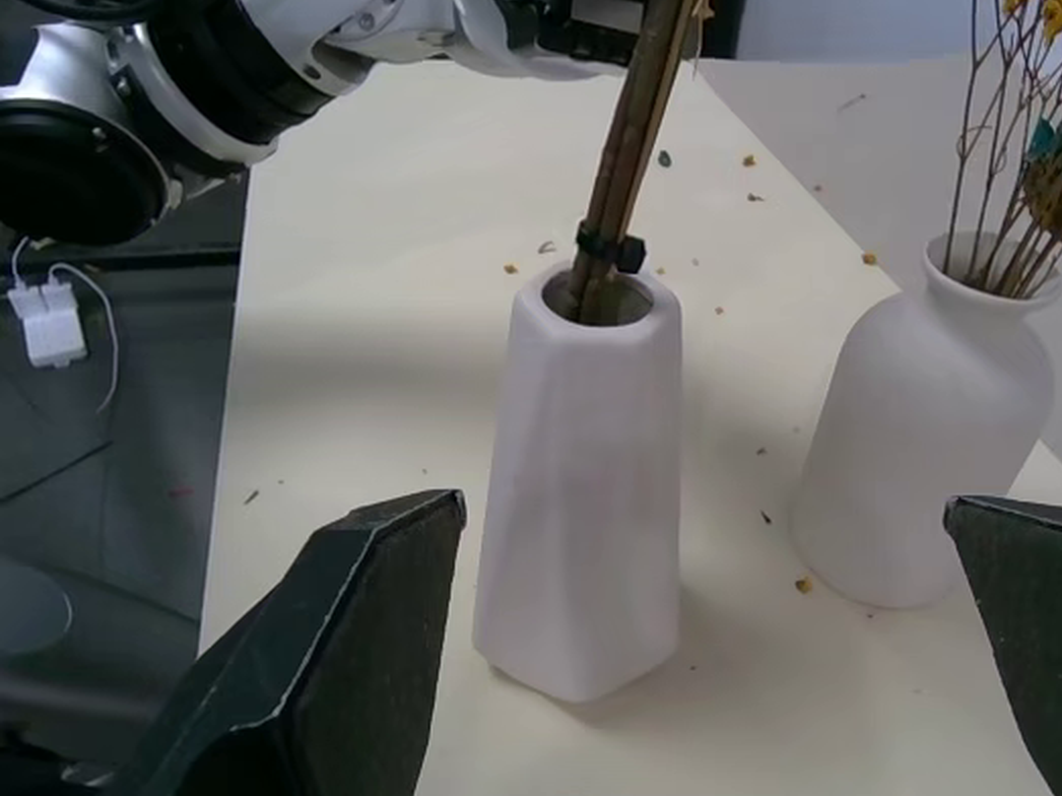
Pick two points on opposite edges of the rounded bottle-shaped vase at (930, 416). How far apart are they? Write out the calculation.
Real span ≈ 7.7 cm
Edges: (836, 365), (1021, 466)
Span in the image = √((1021 - 836)² + (466 - 365)²) = 211 px
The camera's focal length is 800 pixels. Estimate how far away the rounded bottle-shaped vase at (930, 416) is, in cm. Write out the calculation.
Distance from the camera = focal length · real span / span in the image = 800 · 7.7 / 211 = 29.2 cm
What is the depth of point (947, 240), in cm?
28.3
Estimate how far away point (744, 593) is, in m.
0.325
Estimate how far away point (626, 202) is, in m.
0.203
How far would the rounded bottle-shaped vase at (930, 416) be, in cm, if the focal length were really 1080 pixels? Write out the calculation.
Distance from the camera = focal length · real span / span in the image = 1080 · 7.7 / 211 = 39.4 cm
